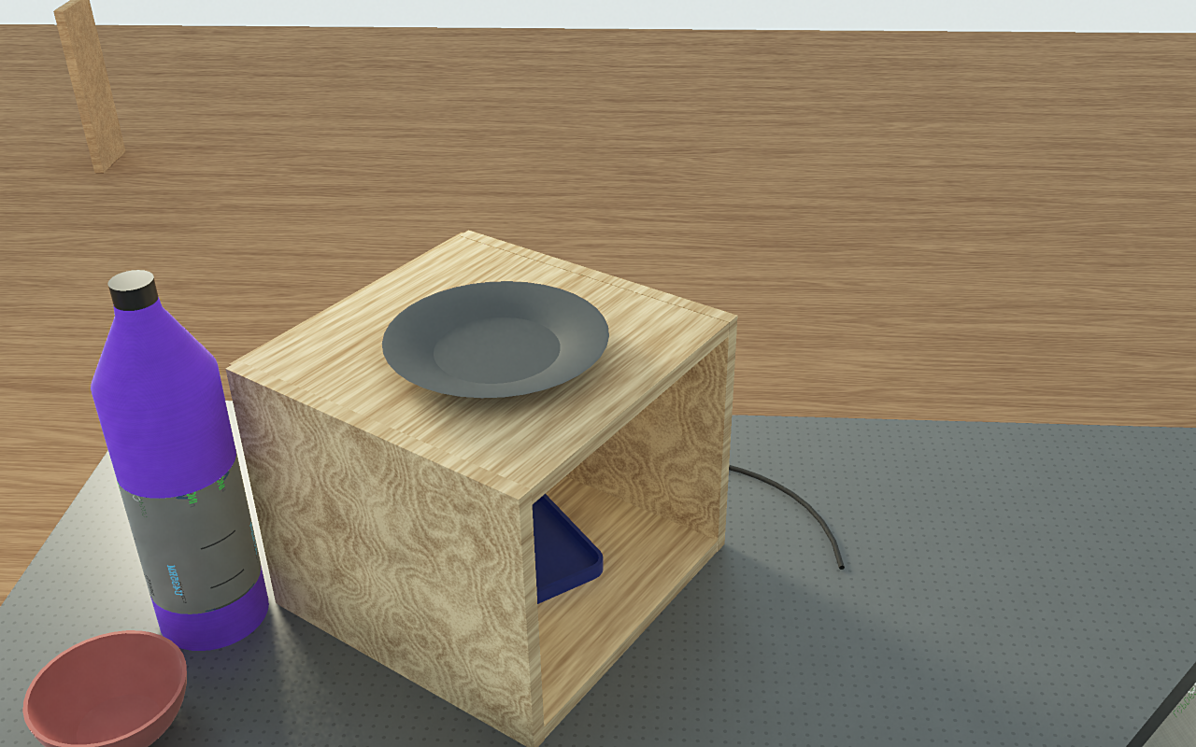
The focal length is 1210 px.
Can you measure the bowl near <107, 692> to the plate near <495, 339>?
Options: 0.234 m | 0.137 m | 0.398 m
0.398 m
How far is the plate near <495, 339> from where the picture was taken?
Options: 0.903 m | 0.457 m | 0.232 m | 0.117 m
0.903 m
need distance the bottle near <177, 472> to the spot at <423, 264>
Options: 0.130 m | 0.063 m | 0.031 m | 0.269 m
0.269 m
Give me the range from the camera to the bottle near <177, 472>.
Options: 1.601 m | 0.471 m | 0.869 m
0.869 m
Is it the case that the bowl near <107, 692> is closer to the camera than the spot at <1068, 408>?
Options: Yes | No
Yes
